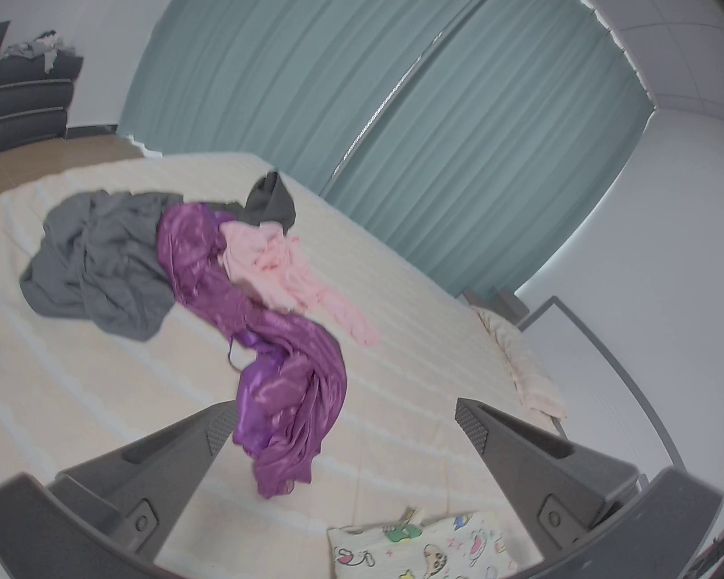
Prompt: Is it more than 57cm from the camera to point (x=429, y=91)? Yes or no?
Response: yes

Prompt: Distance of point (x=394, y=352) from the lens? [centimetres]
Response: approximately 51.9cm

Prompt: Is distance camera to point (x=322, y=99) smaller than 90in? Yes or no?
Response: yes

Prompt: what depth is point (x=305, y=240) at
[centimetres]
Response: approximately 64.7cm

